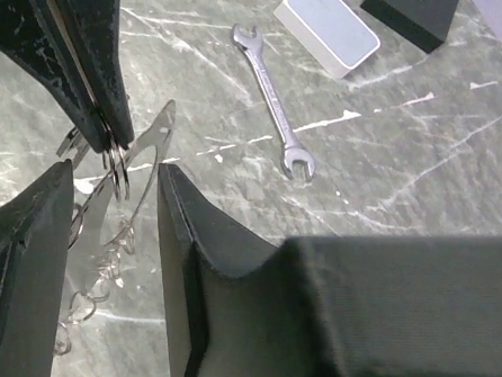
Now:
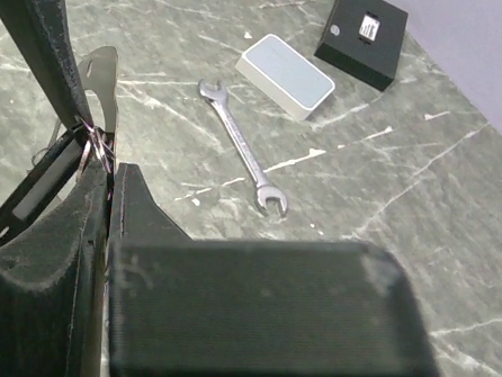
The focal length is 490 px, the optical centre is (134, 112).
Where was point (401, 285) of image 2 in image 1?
on the gripper
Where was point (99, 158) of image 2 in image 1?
moved
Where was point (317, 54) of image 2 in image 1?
[364, 6]
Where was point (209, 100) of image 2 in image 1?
[243, 48]
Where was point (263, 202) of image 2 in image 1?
[290, 164]
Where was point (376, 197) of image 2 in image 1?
[408, 168]
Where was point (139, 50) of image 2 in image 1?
out of view
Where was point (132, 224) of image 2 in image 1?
on the gripper
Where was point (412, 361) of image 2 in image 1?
on the gripper
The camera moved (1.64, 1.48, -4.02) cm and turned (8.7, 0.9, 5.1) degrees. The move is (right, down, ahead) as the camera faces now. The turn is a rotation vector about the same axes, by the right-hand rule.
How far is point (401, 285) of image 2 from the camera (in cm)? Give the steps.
Match in image 1: it moves with the camera, so can't triangulate
Estimated depth ≈ 3.2 cm
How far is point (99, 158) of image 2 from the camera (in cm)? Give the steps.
Match in image 1: it moved, so can't triangulate
Estimated depth ≈ 14.9 cm
